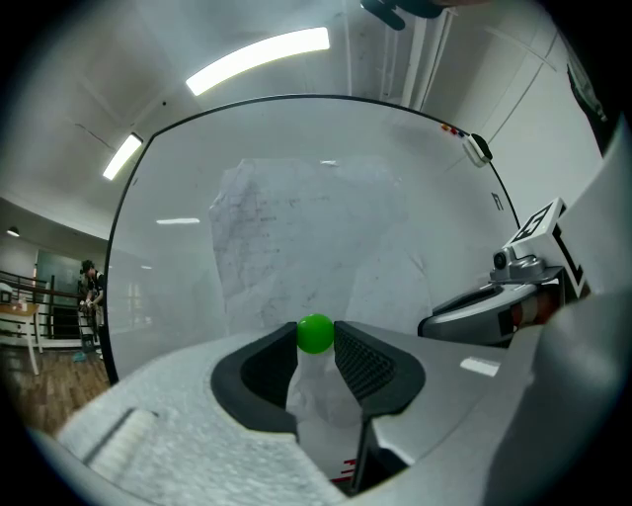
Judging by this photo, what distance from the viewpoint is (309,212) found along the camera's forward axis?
205 mm

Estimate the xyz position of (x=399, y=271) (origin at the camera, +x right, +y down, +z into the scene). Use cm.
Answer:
(11.7, 2.8, 19.3)

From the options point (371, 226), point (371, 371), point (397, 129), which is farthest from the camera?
point (397, 129)

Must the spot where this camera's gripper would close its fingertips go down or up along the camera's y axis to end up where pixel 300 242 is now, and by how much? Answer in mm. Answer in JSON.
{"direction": "up", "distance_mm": 65}

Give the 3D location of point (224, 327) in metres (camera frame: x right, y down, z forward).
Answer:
(-0.119, 0.099, 0.163)

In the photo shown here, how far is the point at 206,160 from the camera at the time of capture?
0.751 feet

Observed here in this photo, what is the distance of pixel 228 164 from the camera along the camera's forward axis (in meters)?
0.226

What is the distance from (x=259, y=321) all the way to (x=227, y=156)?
292 mm

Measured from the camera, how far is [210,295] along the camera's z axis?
0.566 ft

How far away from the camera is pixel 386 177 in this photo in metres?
0.234

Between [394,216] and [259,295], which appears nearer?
[259,295]

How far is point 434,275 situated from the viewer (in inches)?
7.75

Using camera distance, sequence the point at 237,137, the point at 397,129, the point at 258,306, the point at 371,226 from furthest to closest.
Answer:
the point at 397,129, the point at 237,137, the point at 371,226, the point at 258,306

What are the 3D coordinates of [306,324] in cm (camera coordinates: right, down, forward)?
(-0.7, 5.4, 10.4)

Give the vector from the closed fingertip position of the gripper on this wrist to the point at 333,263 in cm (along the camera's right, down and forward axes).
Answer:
(1.4, -3.8, 8.0)

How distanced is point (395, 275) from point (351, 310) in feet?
0.262

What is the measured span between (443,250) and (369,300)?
165 millimetres

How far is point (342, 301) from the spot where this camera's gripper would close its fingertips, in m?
0.073

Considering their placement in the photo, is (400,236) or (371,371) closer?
(371,371)

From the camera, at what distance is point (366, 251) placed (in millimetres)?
198

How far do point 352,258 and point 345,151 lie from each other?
0.667ft

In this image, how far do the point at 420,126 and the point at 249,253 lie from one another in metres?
0.553

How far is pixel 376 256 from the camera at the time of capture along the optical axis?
0.648 ft

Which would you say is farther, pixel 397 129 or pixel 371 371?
pixel 397 129

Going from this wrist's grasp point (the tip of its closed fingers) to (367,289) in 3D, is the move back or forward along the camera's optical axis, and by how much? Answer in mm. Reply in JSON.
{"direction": "forward", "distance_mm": 74}

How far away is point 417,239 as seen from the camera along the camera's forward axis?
8.24 inches

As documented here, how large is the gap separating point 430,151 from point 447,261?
0.283 metres
